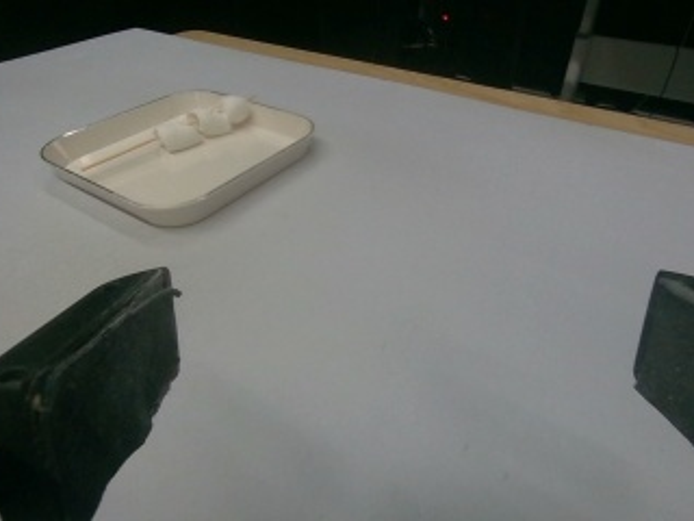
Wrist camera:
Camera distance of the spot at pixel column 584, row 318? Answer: about 219 mm
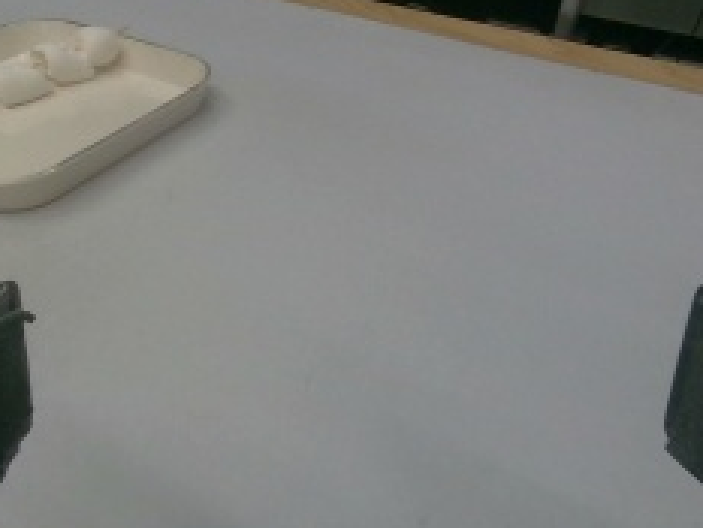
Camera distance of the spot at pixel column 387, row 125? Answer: about 341 mm
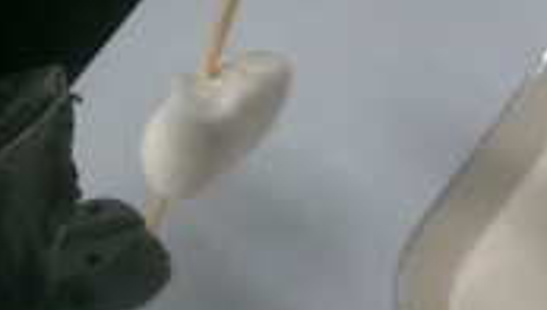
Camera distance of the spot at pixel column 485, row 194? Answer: about 210 mm
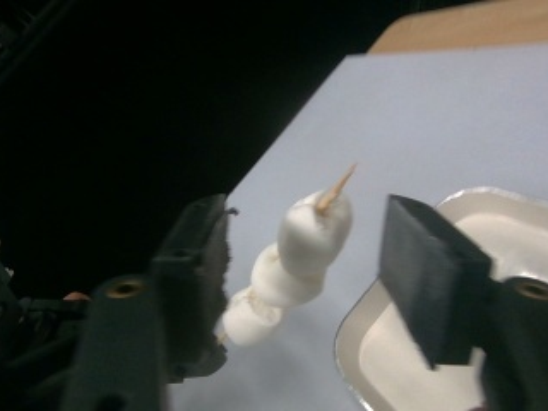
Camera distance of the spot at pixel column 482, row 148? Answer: about 283 mm
